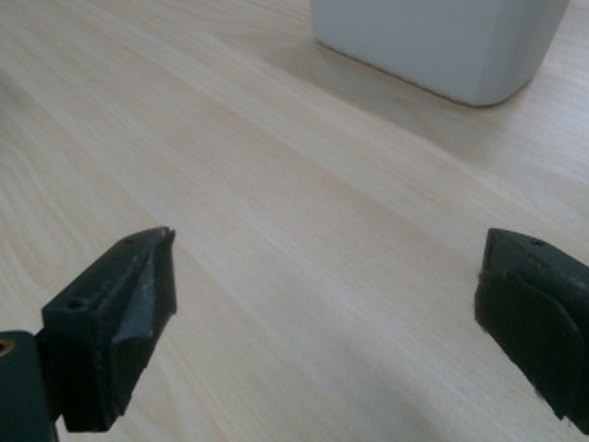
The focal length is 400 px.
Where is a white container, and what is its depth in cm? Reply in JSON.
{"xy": [462, 46], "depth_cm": 20.1}
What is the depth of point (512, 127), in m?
0.21
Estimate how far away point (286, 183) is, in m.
0.21
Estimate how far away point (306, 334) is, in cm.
15.9
